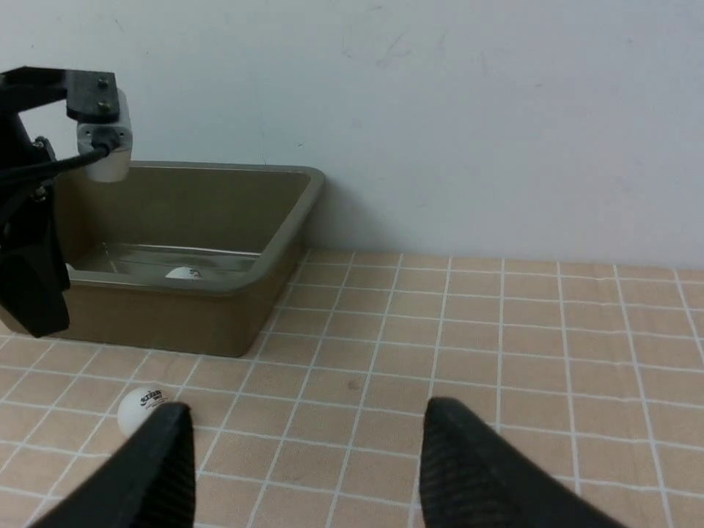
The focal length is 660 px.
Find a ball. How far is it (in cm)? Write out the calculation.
Pixel: (144, 398)
Edge pixels: (118, 424), (157, 388)
Size in the image = sqrt((157 - 118)^2 + (424 - 388)^2) = 53 px
Physical size: about 3.7 cm
Distance = focal length * physical size / size in the image = 660 * 3.7 / 53 = 46.1 cm
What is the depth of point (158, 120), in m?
0.689
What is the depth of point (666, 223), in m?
0.590
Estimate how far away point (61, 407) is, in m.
0.533
